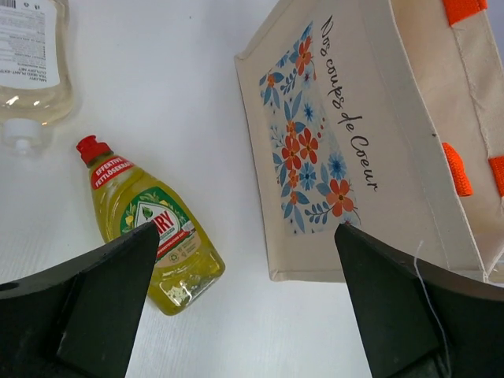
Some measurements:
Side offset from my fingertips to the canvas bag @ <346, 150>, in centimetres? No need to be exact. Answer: Right 9 centimetres.
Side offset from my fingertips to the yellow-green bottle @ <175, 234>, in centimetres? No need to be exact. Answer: Left 8 centimetres.
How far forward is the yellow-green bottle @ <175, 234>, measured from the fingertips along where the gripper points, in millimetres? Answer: 89 millimetres.
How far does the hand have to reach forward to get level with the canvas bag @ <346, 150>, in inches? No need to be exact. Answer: 6 inches.
